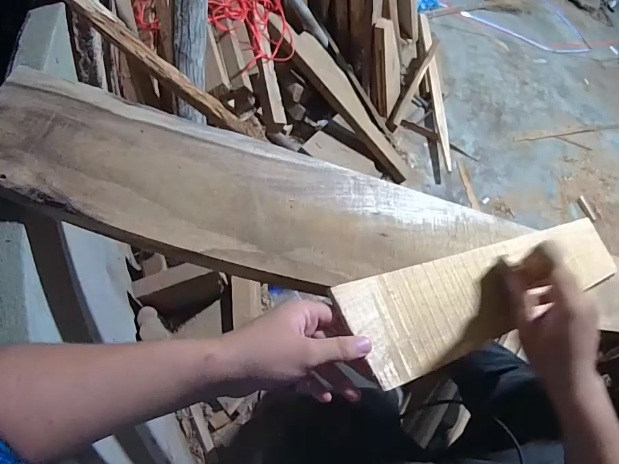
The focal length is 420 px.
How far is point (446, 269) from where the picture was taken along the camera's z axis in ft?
1.40

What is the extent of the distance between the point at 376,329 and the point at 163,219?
0.21m

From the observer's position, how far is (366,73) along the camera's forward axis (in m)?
1.44

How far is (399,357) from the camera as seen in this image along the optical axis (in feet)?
1.16

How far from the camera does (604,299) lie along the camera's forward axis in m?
0.50

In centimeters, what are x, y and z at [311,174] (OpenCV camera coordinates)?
(0.1, -6.0, 44.9)

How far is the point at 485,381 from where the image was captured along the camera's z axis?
0.73 meters

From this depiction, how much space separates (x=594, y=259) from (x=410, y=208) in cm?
30.3

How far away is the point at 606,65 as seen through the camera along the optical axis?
7.193ft

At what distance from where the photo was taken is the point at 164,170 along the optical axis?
395 millimetres

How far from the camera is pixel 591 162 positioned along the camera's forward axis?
65.82 inches

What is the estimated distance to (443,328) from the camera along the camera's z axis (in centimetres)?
38.3

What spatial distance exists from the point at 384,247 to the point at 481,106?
1533 mm

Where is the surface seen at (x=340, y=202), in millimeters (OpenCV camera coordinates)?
(33, -31, 442)

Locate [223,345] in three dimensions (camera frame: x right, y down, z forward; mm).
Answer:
(-69, 85, 311)
